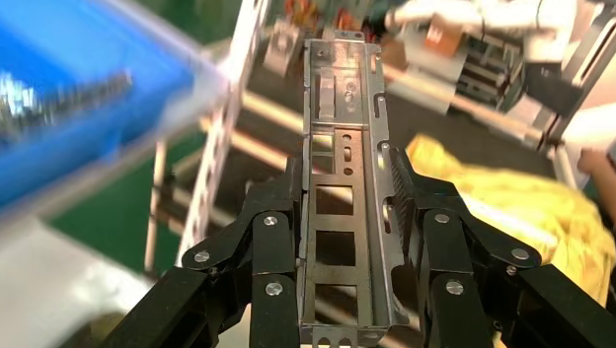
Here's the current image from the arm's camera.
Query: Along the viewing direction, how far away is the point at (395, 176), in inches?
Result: I'd estimate 6.1 in.
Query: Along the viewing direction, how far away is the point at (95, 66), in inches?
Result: I'd estimate 14.8 in.
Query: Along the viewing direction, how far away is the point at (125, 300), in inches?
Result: I'd estimate 24.8 in.
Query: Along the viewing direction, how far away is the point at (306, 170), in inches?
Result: I'd estimate 6.2 in.
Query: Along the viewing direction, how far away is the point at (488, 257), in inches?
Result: I'd estimate 4.3 in.
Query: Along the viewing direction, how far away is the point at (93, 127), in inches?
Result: I'd estimate 10.7 in.
